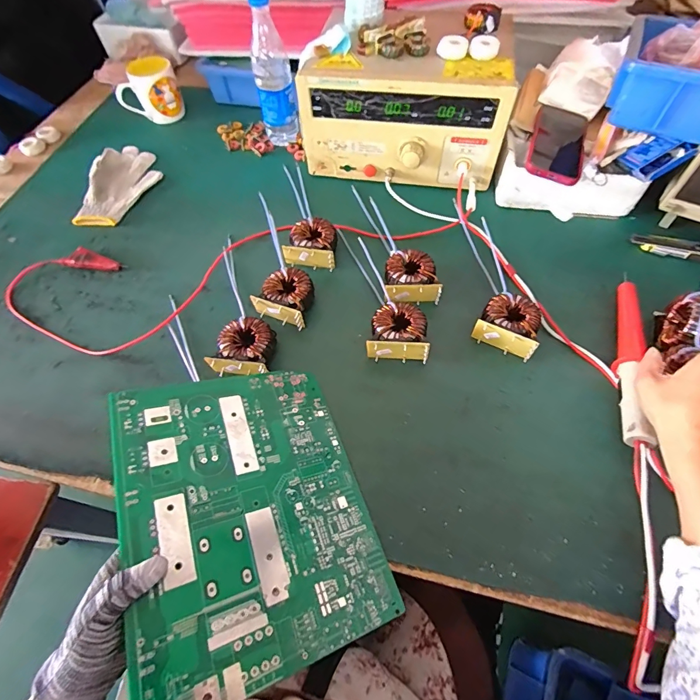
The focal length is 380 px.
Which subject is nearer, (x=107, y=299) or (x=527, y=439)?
(x=527, y=439)

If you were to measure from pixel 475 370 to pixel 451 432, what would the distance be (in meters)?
0.091

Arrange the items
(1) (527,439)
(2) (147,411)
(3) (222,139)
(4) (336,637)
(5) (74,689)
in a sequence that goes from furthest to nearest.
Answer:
1. (3) (222,139)
2. (1) (527,439)
3. (2) (147,411)
4. (4) (336,637)
5. (5) (74,689)

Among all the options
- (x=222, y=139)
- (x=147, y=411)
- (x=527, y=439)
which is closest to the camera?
(x=147, y=411)

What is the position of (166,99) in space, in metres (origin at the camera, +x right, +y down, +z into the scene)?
(-0.370, -0.506, 0.768)

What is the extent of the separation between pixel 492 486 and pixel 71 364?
21.92 inches

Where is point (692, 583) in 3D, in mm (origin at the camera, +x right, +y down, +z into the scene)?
(257, 175, 285)

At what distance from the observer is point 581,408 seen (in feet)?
1.440

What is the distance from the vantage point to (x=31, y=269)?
584 mm

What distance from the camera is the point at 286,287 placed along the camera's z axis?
529 mm

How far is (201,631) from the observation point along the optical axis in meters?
0.300

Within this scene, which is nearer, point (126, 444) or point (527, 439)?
point (126, 444)

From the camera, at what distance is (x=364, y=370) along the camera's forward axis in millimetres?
498

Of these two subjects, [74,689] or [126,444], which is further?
[126,444]

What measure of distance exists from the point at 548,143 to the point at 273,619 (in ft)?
2.737

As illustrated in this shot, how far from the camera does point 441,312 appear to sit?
538 millimetres

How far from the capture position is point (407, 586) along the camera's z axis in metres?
0.532

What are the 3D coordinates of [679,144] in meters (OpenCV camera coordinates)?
(0.436, -0.271, 0.503)

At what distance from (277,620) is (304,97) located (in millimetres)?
665

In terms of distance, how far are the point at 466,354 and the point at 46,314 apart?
0.610 metres

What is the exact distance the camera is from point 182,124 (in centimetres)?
82.0

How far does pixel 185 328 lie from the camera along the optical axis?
1.735 feet

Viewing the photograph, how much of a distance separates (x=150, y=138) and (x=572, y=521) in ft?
3.173
